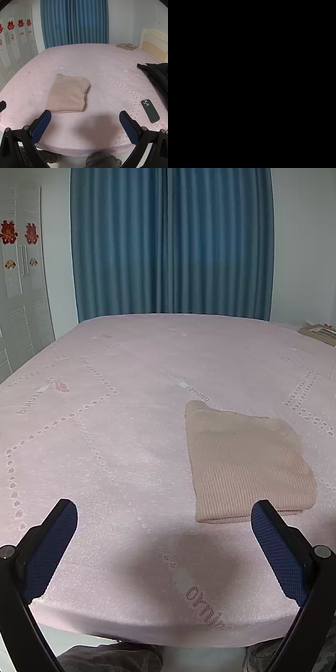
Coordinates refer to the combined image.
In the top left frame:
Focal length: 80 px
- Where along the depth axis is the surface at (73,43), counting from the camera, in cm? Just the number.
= 200.4
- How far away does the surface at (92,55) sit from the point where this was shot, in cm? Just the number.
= 90.5
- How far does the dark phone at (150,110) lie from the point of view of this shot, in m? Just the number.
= 0.293
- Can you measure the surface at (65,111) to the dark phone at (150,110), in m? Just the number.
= 0.432
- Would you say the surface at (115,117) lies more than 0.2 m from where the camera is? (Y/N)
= Y.
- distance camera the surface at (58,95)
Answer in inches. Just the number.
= 16.4
